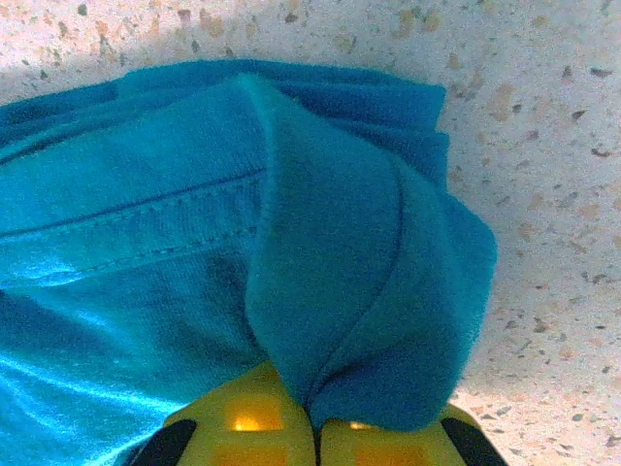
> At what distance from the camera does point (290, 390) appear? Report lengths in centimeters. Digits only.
7.2
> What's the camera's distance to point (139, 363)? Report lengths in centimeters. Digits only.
7.9
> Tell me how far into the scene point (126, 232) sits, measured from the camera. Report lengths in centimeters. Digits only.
6.9
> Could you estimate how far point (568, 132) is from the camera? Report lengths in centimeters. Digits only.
6.4
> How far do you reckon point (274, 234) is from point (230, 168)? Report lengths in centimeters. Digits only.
1.4
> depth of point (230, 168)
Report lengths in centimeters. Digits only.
6.5
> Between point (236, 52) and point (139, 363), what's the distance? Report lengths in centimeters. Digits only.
6.5
